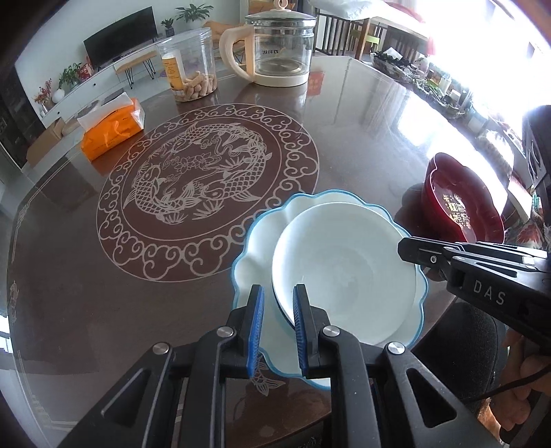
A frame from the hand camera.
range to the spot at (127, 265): 0.214 metres
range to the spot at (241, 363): 0.066 metres
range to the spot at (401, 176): 0.283 metres
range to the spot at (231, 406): 0.157 metres
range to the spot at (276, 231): 0.188 metres
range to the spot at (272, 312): 0.150 metres
